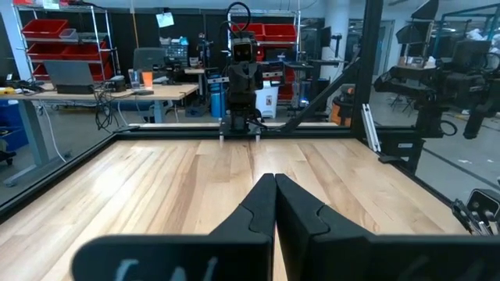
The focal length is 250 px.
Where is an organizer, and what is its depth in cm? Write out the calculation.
Position in the image: (41, 28)
Opposite edges: (23, 28), (66, 28)
Size in the image = 66 - 23 = 43 px
Actual size ≈ 66.9 cm
Depth = focal length × actual size / size in the image = 250 × 66.9 / 43 = 389.0 cm
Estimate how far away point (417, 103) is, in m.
0.80
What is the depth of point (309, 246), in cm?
6.1
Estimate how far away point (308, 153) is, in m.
0.66
